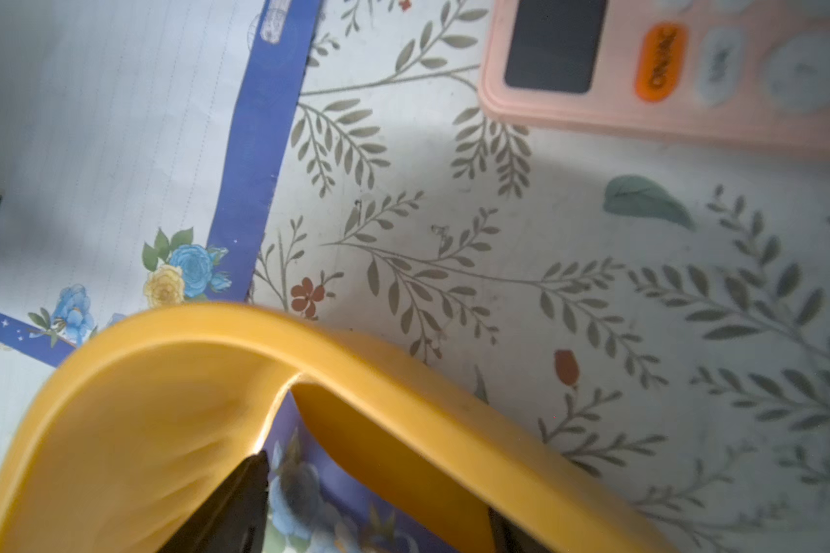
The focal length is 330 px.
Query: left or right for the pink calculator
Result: right
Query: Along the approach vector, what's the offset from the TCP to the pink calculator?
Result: 2.3 cm
